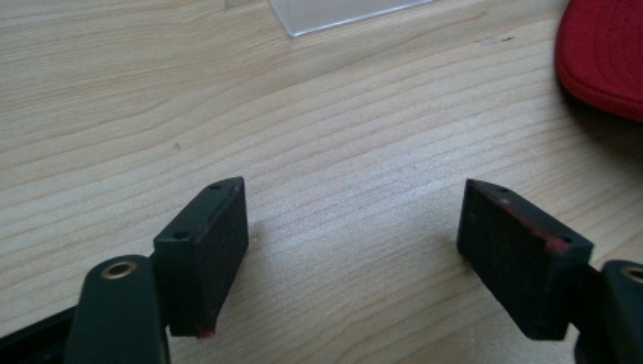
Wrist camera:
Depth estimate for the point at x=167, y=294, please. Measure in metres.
Approx. 0.073 metres
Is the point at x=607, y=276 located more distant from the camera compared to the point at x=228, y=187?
No
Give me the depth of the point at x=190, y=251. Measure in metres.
Approx. 0.072 metres
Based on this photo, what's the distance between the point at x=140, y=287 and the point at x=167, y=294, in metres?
Approx. 0.012 metres
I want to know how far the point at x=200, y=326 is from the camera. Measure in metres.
Approx. 0.076 metres
